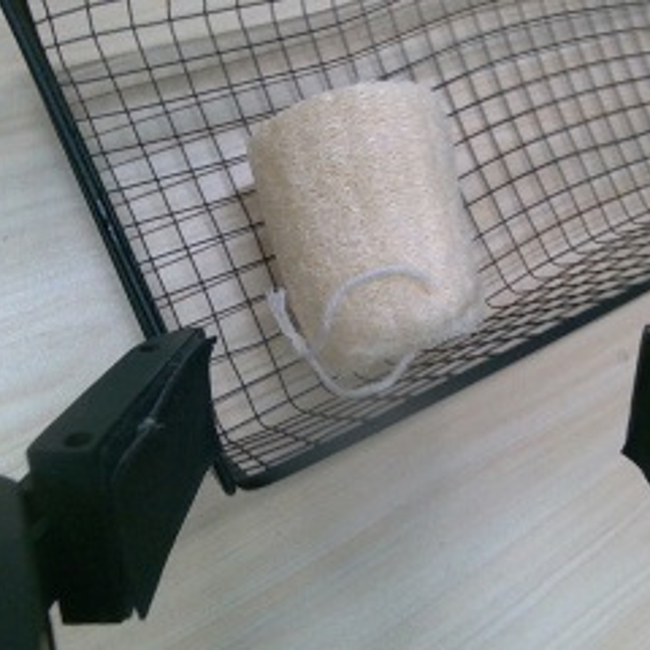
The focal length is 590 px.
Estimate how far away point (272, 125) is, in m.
0.170
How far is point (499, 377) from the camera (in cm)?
24.6
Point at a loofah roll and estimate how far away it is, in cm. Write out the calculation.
Position in the image: (364, 236)
Edges: (273, 259), (466, 216)
Span in pixels = √((466 − 273)² + (259 − 216)²) = 198 px
Actual span ≈ 5.9 cm
Depth = focal length × actual span ÷ span in pixels = 590 × 5.9 ÷ 198 = 17.6 cm
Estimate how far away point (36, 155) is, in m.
0.191
